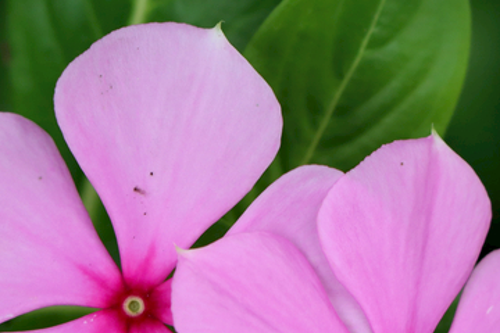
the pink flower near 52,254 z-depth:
0.091 meters
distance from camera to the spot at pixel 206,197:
0.089 meters
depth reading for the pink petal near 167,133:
0.087 meters
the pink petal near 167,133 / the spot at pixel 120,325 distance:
0.018 meters
